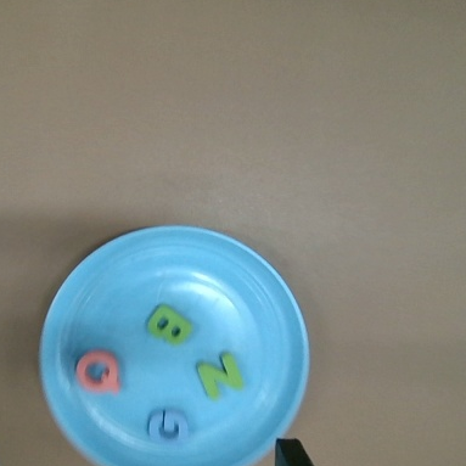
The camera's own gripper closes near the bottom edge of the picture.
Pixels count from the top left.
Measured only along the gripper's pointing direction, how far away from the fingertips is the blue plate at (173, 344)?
That'd be 0.204 m.
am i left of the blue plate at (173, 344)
yes
